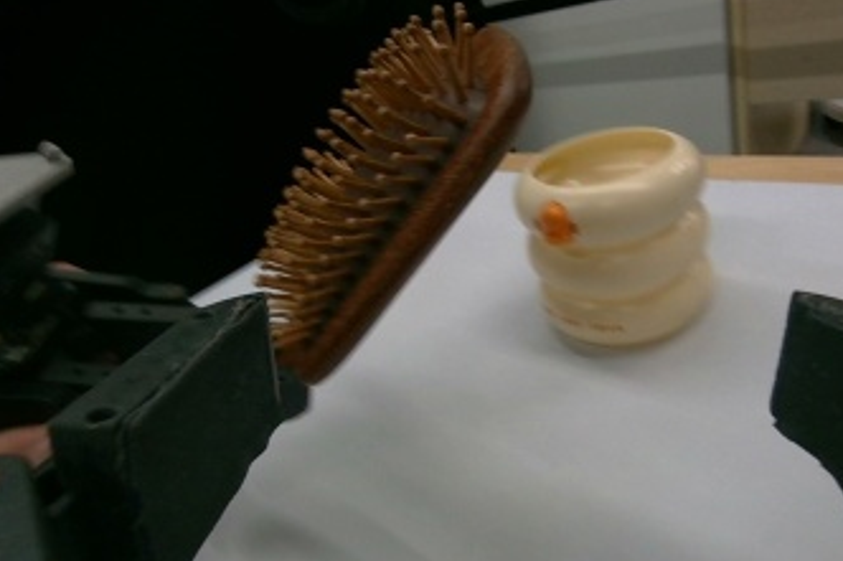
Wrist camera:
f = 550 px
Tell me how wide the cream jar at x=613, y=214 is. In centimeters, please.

Just about 9.5 centimeters.

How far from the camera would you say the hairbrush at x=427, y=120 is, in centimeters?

Approximately 16.1 centimeters.

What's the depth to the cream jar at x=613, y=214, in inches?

I'd say 10.4 inches.

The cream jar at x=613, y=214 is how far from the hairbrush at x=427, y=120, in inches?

approx 5.2 inches

